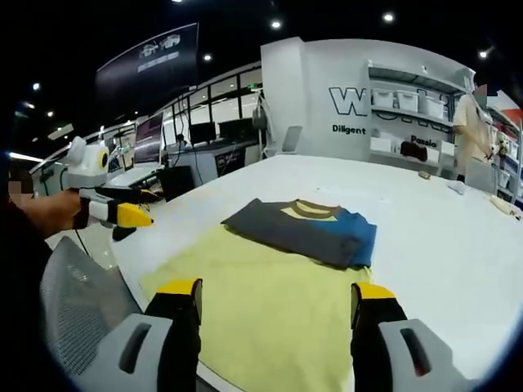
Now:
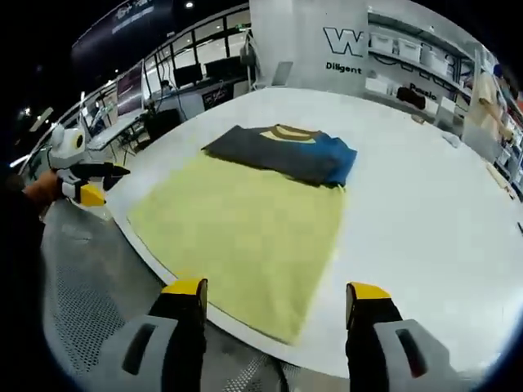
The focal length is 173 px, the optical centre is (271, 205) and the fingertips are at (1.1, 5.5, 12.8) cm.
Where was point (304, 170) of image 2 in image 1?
[329, 253]
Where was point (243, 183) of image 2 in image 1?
[269, 266]
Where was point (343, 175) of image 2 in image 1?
[367, 255]
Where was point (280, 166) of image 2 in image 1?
[305, 249]
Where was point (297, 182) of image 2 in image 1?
[324, 267]
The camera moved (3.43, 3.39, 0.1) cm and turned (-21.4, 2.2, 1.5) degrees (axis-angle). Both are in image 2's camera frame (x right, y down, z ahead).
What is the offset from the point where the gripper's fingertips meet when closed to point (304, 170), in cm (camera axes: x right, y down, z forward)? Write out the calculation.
Same point in image 1: (329, 253)
Lens distortion: too large to triangulate
Estimated depth ≈ 30.2 cm
Right of the camera ≈ 5.9 cm
Down from the camera ≈ -6.3 cm
Offset = (right, down, depth) - fingertips = (5.9, -6.3, 30.2) - (1.1, 5.5, 12.8) = (4.8, -11.8, 17.4) cm
Is that point where the fingertips would close? no
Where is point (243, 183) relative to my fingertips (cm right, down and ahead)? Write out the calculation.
Same point in image 1: (269, 266)
Lens distortion: small
Corrected for the turn = (269, 266) rotated by (21.4, -2.2, -1.5) degrees = (263, 199)
Shift in x = 263 - 243 = 20 px
Pixels from centre = 263 - 271 = -8 px
Depth = (focal length * move right - pixels from centre * move ahead) / shift = (173 * 3.43 - (-8) * 0.1) / 20 = (593.39 - (-0.8)) / 20 = 594.19 / 20 = 29.7 cm
Right of the camera = (x - centre x) * depth / focal length = (243 - 271) * 29.7 / 173 = -4.8 cm
Down from the camera = (y - centre y) * depth / focal length = (183 - 205) * 29.7 / 173 = -3.8 cm
Offset = (right, down, depth) - fingertips = (-4.8, -3.8, 29.7) - (1.1, 5.5, 12.8) = (-5.9, -9.3, 16.9) cm
Is that point where the fingertips would close? no
